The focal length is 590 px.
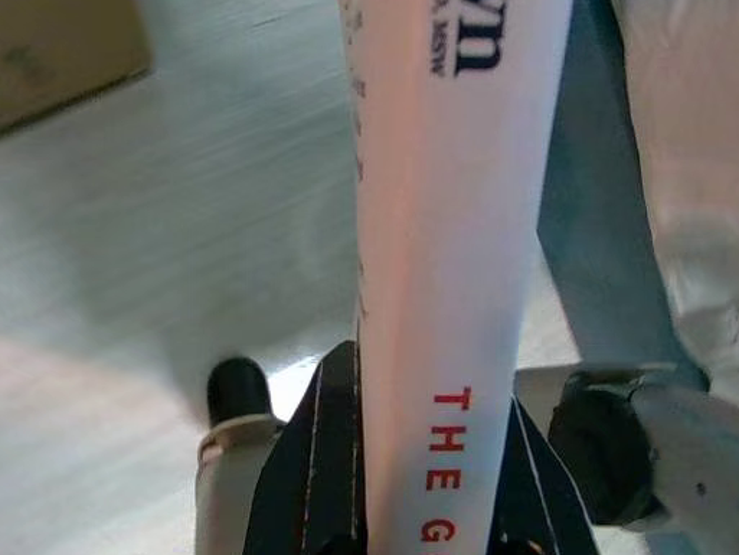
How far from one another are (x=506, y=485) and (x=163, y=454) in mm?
597

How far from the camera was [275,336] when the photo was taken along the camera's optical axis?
636mm

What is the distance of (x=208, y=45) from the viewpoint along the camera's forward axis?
0.62 m

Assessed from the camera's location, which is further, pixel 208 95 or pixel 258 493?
pixel 208 95

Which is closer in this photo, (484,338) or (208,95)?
(484,338)

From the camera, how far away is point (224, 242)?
62.5 centimetres

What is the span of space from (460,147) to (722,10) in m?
0.44

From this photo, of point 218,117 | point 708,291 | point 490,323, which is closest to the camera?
point 490,323

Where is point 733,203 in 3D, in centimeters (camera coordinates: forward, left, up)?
(42.8, -26.4, 5.3)

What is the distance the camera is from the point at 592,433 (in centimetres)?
33.2

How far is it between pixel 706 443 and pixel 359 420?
25.6 cm

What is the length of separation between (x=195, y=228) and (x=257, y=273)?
0.262ft

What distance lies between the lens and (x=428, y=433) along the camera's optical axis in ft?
0.19

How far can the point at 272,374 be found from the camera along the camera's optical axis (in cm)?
63.1

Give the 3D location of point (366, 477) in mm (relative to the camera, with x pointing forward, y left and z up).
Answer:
(66, 0, -23)

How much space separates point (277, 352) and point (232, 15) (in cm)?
36.6

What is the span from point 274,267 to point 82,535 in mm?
337

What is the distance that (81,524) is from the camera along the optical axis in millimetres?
581

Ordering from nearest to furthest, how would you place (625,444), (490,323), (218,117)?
(490,323) → (625,444) → (218,117)

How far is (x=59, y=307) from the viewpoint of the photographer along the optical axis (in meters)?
0.58

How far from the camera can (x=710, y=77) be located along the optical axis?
1.354 ft

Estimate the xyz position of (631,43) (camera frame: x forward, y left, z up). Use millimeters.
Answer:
(473, -209, 186)
